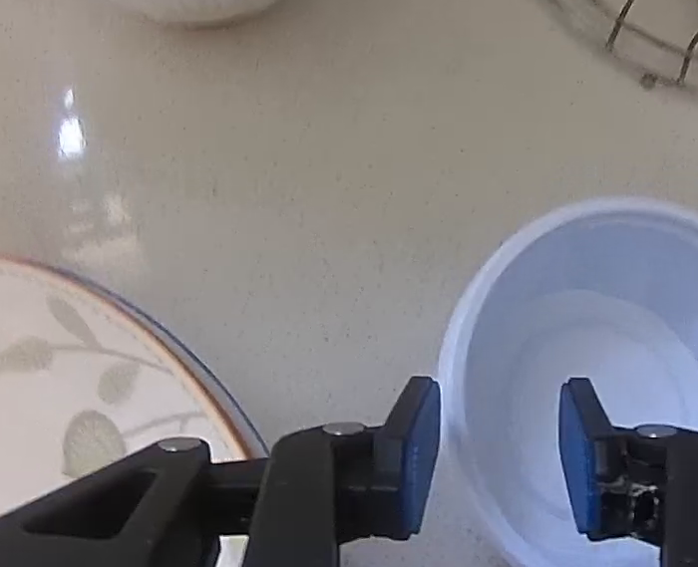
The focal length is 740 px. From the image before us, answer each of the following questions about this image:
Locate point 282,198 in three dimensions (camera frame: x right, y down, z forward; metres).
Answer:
(-0.023, -0.029, 0.260)

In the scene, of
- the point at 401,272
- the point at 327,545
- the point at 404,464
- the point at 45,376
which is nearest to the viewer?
the point at 327,545

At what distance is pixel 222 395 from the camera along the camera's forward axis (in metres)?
0.188

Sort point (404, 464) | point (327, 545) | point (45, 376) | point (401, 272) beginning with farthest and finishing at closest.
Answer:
point (401, 272)
point (45, 376)
point (404, 464)
point (327, 545)

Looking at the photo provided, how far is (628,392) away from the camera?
0.209 m

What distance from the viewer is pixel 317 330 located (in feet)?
0.806

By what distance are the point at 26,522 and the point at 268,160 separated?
199 mm

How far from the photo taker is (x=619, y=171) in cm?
27.7

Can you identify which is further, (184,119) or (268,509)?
(184,119)

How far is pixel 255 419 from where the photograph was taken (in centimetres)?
23.4

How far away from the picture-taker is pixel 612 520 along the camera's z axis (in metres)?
0.105

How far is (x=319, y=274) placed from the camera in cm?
25.2

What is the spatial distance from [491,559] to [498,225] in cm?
11.7

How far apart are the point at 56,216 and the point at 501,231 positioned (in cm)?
15.9

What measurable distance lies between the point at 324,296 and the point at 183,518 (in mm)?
165

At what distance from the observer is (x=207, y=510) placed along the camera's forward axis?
0.317ft

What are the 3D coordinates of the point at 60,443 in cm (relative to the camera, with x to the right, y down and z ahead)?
(-8.6, 4.7, 20.5)

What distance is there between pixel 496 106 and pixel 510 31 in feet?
0.130

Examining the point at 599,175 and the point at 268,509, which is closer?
the point at 268,509

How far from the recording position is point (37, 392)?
0.204m

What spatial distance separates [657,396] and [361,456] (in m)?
0.132

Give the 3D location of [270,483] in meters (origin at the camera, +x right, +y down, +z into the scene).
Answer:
(-0.010, 0.025, 0.092)

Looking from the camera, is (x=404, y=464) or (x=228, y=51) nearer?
(x=404, y=464)
